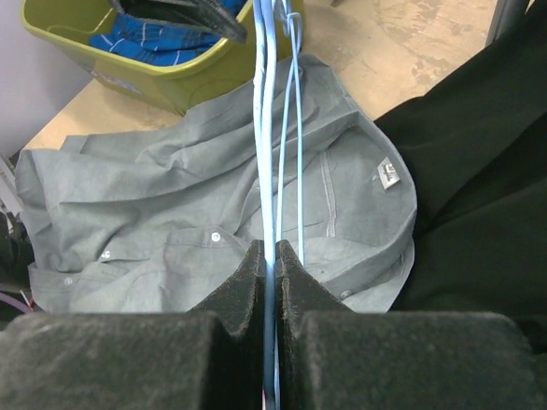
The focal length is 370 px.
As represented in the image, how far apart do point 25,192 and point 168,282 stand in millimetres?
344

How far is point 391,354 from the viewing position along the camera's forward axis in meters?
0.031

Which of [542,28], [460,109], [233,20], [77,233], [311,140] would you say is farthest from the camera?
[77,233]

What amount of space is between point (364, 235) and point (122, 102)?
0.492 m

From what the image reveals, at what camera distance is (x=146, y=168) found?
1.610 feet

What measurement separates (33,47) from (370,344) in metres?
0.782

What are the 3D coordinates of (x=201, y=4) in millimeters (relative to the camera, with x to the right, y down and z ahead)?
(-42, -117, 212)

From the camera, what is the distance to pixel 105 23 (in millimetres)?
644

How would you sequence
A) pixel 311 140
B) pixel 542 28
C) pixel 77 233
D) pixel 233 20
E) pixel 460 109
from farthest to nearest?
pixel 77 233, pixel 311 140, pixel 460 109, pixel 542 28, pixel 233 20

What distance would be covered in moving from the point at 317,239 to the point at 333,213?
4.2 centimetres

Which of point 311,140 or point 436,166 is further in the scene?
point 311,140

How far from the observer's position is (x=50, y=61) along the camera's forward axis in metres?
0.656

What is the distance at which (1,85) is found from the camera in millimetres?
625

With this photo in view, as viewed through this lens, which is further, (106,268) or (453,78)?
(106,268)

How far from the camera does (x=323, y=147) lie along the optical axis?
1.533 ft

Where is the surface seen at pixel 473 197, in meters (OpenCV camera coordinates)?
(0.185, -0.007, 0.336)

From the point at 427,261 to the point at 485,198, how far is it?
0.078 metres

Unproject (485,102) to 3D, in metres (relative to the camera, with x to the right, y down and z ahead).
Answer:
(0.197, -0.096, 0.337)

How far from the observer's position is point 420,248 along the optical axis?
0.358 m

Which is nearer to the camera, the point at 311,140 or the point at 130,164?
the point at 311,140

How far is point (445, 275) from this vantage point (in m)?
0.331

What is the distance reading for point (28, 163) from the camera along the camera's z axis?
0.580 meters
